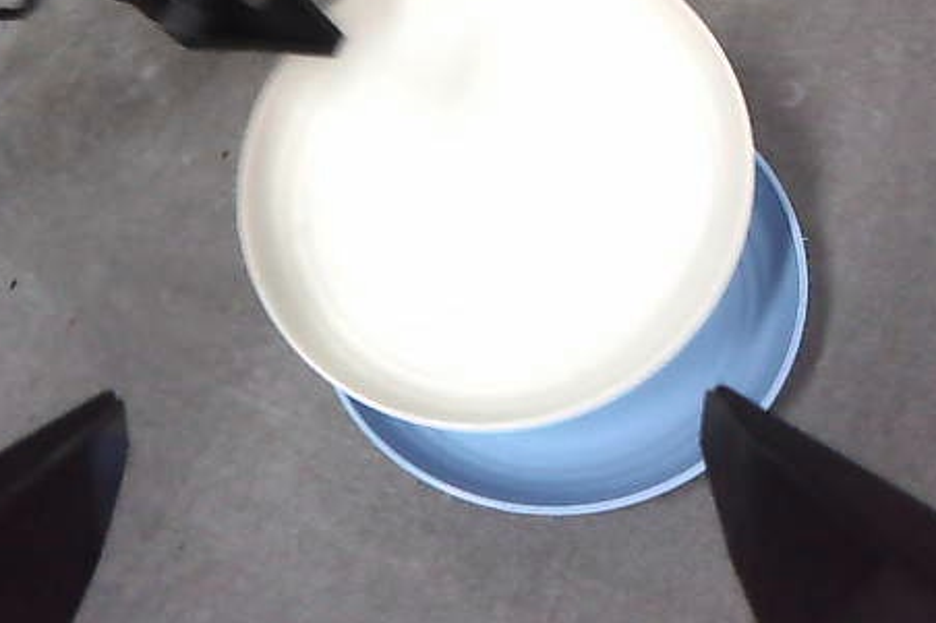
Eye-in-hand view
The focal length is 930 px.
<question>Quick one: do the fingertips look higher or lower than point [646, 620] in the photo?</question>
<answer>Higher</answer>
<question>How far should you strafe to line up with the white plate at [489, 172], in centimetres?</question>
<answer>Right by 3 centimetres</answer>
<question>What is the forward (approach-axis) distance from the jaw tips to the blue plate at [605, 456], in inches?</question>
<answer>8 inches</answer>
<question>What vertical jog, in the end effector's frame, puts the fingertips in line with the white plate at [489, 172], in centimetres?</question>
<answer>Down by 6 centimetres</answer>
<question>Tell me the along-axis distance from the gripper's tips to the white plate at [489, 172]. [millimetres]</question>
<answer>264 millimetres</answer>
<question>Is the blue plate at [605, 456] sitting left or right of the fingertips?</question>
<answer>Right</answer>
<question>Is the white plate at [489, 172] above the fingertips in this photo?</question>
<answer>Yes</answer>
